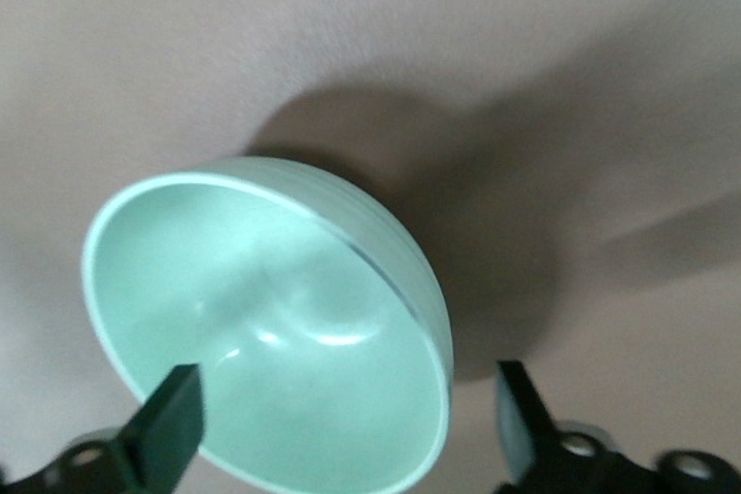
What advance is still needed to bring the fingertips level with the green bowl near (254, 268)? 4.9 cm
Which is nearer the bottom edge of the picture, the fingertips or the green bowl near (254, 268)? the fingertips
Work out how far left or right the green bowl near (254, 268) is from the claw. 4.0 cm to the left
